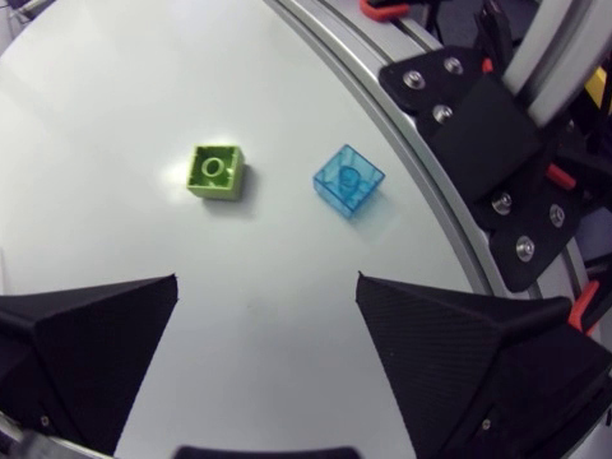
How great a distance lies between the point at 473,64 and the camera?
0.525ft

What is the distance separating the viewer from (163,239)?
0.617ft

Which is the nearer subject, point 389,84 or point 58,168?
point 389,84

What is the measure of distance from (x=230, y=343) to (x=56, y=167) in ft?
0.82

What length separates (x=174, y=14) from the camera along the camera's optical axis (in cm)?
25.6

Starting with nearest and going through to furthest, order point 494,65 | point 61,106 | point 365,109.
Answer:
point 494,65, point 365,109, point 61,106

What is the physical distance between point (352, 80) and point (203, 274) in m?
0.18

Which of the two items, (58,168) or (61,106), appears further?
(61,106)

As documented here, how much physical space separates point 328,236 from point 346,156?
52mm

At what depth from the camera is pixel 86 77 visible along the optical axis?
9.52 inches

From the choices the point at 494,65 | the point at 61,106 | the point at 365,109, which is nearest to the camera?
the point at 494,65

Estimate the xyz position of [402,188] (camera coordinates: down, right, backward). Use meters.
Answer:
(-0.027, 0.067, -0.190)

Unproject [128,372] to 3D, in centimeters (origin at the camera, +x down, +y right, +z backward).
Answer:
(4.2, -4.8, -6.2)

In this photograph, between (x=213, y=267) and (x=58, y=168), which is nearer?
(x=213, y=267)

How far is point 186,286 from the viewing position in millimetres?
179

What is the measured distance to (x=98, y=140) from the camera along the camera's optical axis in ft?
0.70

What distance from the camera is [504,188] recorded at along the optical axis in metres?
0.14

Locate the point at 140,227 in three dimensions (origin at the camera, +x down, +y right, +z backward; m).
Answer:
(0.000, -0.122, -0.191)

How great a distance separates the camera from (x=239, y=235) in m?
0.19

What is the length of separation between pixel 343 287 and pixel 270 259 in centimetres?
4.9

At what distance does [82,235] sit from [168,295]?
17.0 cm

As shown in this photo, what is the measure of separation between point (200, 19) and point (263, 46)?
0.341ft

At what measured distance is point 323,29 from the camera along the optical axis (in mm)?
183
